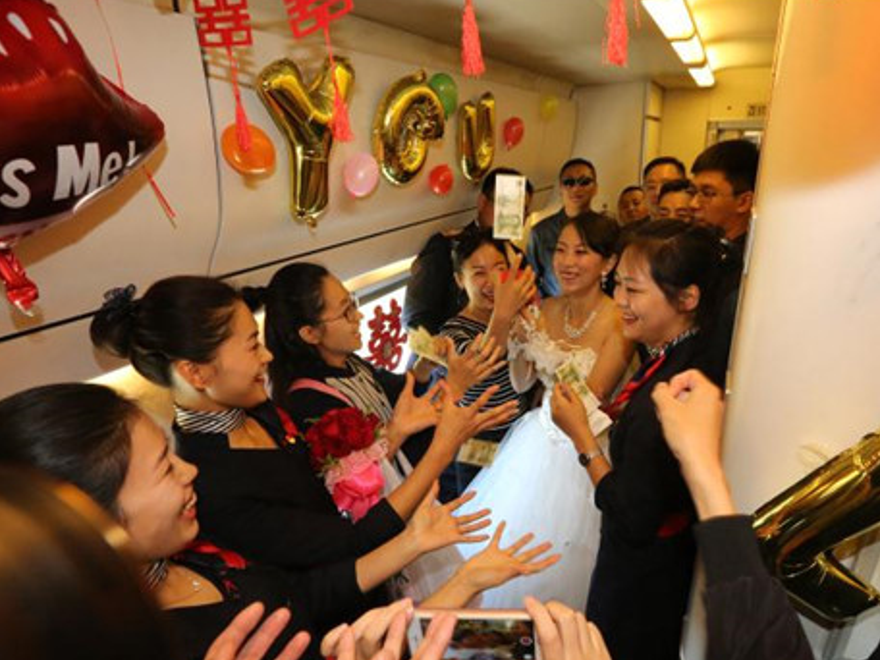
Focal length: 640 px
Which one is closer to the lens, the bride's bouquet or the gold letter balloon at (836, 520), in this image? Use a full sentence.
For the bride's bouquet versus the gold letter balloon at (836, 520), closer to the camera is the gold letter balloon.
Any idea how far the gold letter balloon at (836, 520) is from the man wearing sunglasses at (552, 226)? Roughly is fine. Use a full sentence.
distance from the gold letter balloon at (836, 520) to the man wearing sunglasses at (552, 226) is roughly 2.5 meters
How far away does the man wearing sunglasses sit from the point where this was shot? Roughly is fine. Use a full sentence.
The man wearing sunglasses sits 3.2 meters from the camera.
